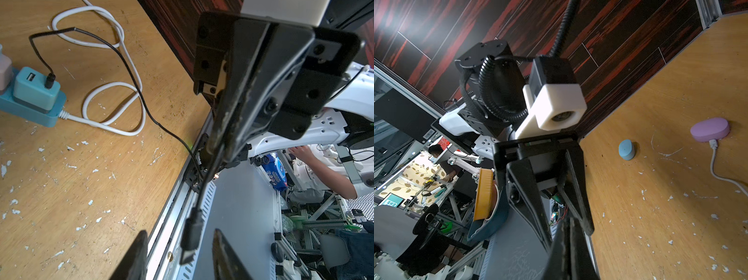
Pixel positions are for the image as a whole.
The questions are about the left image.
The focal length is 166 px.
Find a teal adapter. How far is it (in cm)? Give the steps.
Location: (35, 89)
Opposite edges: (28, 103), (42, 74)
Apparent span = sqrt((42 - 28)**2 + (103 - 74)**2) = 32 px
Actual span ~ 3.9 cm
Depth = focal length * actual span / apparent span = 166 * 3.9 / 32 = 20.2 cm
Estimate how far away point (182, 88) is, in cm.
57.5
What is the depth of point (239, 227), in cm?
53.7
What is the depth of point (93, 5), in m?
0.41
